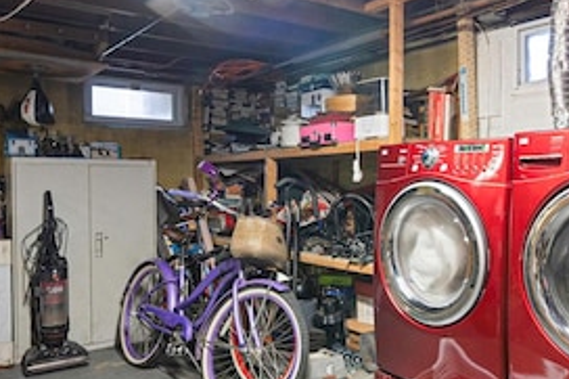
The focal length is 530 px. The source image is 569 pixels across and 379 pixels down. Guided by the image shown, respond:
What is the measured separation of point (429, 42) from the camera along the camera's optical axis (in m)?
3.76

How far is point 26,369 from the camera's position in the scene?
4.21 meters

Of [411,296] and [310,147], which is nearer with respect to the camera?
[411,296]

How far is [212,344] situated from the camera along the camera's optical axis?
330 centimetres

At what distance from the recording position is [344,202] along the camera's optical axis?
4.10 m

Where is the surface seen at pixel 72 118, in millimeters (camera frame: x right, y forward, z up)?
(-1871, 5196, 652)

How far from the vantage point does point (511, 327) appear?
198 centimetres

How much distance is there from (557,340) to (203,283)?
2342 mm

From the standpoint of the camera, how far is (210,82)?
215 inches

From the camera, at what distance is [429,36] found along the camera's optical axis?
12.1 ft

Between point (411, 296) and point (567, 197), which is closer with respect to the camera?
point (567, 197)

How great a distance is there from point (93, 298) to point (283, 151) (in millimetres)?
2066

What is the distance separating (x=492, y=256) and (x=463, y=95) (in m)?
1.47

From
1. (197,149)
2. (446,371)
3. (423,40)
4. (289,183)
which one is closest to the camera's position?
(446,371)

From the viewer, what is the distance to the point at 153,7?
3.36 meters

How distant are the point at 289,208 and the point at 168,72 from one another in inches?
88.1

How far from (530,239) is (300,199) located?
8.36 feet

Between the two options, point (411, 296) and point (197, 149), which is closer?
point (411, 296)

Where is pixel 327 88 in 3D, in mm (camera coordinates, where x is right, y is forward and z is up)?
(368, 4169, 788)

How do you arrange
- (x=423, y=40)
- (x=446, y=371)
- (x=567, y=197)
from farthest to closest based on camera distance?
(x=423, y=40) → (x=446, y=371) → (x=567, y=197)

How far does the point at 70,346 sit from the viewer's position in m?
4.49

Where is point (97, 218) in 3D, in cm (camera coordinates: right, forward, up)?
(-153, 480, -24)

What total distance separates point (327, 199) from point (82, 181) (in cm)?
208
